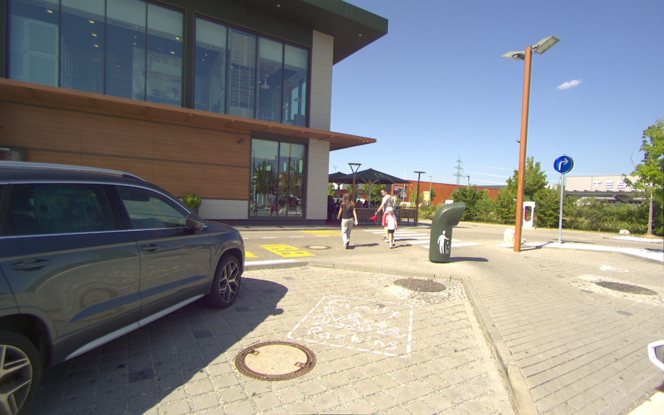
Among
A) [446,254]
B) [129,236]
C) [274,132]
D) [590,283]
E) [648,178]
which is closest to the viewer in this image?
[129,236]

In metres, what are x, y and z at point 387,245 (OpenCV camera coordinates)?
(1.60, 1.02, 10.19)

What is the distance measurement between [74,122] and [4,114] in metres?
1.71

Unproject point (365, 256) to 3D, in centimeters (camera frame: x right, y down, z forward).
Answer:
(71, 104, 792)

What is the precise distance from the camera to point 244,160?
14253 mm

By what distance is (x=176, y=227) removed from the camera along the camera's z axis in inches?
140

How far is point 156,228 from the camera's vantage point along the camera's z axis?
10.8 ft

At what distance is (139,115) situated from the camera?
40.0 feet

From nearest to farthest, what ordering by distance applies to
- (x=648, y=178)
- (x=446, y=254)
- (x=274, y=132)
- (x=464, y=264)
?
(x=464, y=264) < (x=446, y=254) < (x=648, y=178) < (x=274, y=132)

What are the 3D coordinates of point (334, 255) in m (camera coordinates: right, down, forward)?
(0.01, 1.02, 8.00)

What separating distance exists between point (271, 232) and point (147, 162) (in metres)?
5.16

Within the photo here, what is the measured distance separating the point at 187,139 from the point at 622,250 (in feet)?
50.0

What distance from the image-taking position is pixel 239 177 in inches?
558

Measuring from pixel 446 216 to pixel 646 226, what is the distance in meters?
20.8

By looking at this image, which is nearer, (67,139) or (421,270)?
(421,270)

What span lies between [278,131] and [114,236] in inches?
502

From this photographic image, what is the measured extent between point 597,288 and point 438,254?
9.38 feet

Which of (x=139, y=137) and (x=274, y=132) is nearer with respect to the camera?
(x=139, y=137)

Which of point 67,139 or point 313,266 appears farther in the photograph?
point 67,139

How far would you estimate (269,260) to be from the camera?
7.00 m

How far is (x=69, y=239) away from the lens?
2.34m

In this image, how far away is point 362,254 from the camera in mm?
8231

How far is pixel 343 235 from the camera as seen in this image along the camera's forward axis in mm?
9802
